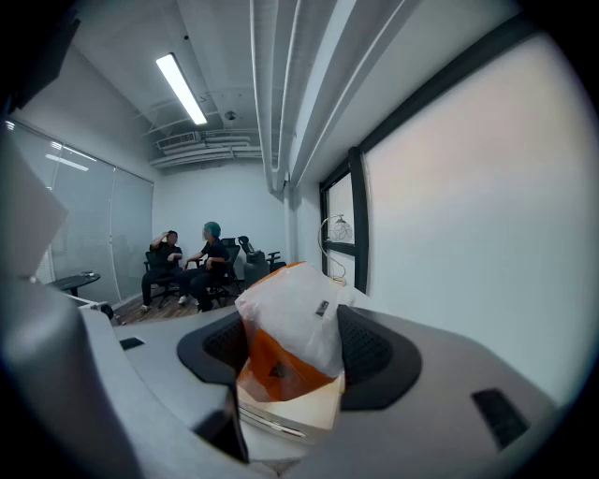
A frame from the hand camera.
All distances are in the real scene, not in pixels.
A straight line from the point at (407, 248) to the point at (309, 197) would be 4.9 feet long.
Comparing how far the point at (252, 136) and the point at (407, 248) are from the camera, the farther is the point at (252, 136).
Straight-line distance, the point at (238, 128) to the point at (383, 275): 10.9 feet.
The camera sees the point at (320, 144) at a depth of 3.7 feet.
